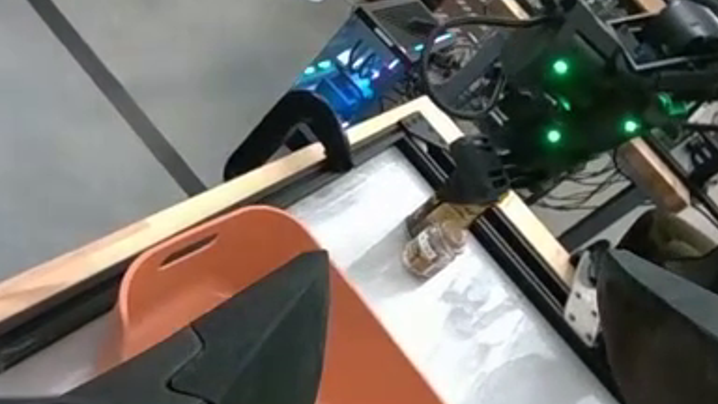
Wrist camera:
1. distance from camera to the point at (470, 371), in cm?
I'd say 56.7 cm.
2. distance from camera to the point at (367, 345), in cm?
I'd say 41.2 cm.
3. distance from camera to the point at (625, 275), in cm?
I'd say 9.1 cm.
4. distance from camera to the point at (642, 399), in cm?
I'd say 8.6 cm.
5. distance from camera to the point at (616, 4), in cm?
I'd say 45.6 cm.
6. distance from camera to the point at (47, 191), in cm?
I'd say 140.5 cm.
